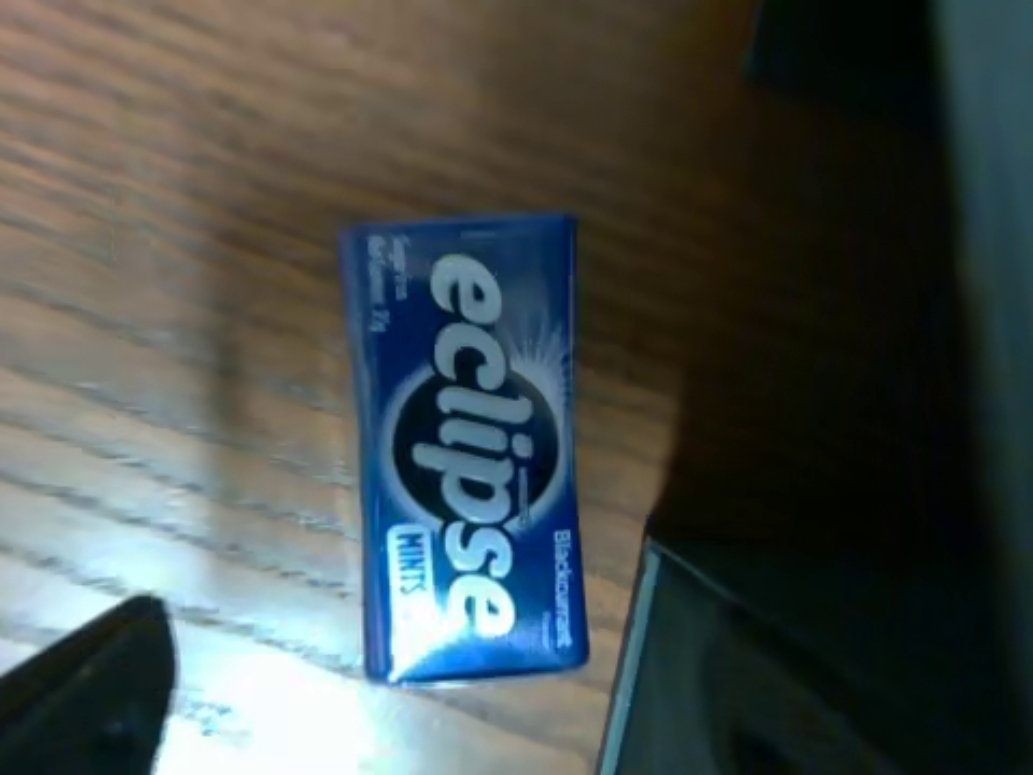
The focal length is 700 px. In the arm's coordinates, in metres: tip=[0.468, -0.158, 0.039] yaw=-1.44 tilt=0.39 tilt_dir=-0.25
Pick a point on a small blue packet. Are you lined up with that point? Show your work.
Small blue packet: at (457, 283)
Going straight down, the gripper lands at: (408, 587)
Gap right in the picture ≈ 0.007 m
Gap up in the picture ≈ 0.048 m
Picture right, in the arm's axes = (cos(yaw), sin(yaw)) = (cos(-1.44), sin(-1.44)) = (0.130, -0.991)
Picture up, in the arm's axes = (-sin(yaw), cos(yaw)) = (0.991, 0.130)
Move = gap right × picture right + gap up × picture up = 0.007 × (0.130, -0.991) + 0.048 × (0.991, 0.130) = (0.048, -0.001) m
New position = tip + move = (0.468, -0.158) + (0.048, -0.001) = (0.516, -0.159) m
Distance to move = √(0.048² + (-0.001)²) = 0.048 m
Lined up (within 0.02 m)? 0.048 ≥ 0.02, so no
